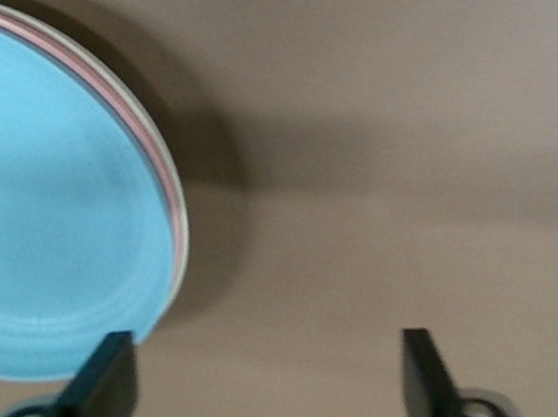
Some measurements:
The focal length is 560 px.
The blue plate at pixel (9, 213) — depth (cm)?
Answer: 27.2 centimetres
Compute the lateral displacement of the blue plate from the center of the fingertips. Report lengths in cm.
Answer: left by 13.5 centimetres
